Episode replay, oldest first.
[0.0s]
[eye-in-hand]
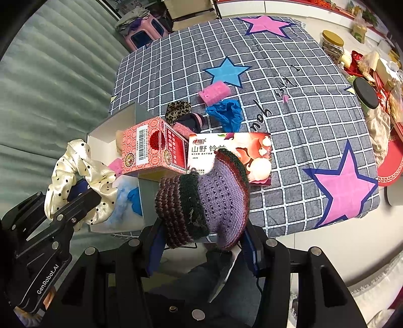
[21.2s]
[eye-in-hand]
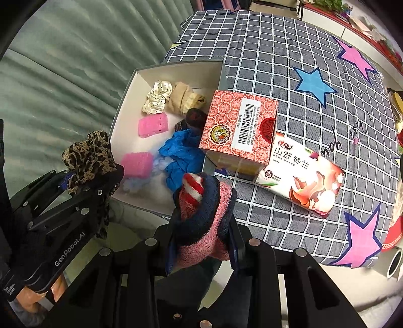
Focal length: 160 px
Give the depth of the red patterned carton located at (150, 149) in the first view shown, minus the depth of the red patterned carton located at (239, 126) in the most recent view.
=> 5.3cm
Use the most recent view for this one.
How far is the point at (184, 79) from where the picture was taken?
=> approximately 30.0cm
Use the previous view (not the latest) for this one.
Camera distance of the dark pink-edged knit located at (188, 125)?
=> approximately 32.0cm
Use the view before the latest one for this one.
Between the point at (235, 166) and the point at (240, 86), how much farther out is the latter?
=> approximately 24.2cm
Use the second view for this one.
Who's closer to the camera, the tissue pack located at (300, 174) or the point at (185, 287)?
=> the tissue pack located at (300, 174)
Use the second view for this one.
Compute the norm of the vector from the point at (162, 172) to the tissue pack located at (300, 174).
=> approximately 24.9cm
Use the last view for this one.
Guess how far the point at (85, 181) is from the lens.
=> approximately 10.3cm
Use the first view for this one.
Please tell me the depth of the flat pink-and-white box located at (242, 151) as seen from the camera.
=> approximately 25.2cm
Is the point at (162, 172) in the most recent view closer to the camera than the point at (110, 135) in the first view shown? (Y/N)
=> Y
